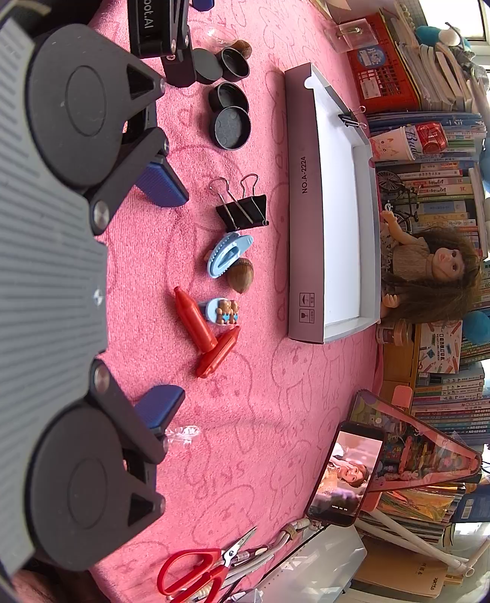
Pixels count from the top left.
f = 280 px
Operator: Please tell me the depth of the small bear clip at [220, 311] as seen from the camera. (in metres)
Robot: about 0.172 m
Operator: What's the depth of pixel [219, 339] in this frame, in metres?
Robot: about 0.183 m
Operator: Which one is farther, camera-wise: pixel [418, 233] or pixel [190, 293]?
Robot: pixel [418, 233]
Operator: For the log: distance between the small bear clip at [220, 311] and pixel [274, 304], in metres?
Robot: about 0.082 m
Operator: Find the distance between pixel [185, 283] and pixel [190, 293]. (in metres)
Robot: about 0.007 m
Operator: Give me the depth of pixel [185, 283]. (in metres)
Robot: about 0.168 m
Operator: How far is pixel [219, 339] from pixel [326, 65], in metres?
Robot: about 0.513 m
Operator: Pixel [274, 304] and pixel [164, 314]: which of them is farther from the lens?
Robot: pixel [274, 304]
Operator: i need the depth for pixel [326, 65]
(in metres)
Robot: about 0.366 m
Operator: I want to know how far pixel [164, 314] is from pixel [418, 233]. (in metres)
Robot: about 0.551 m
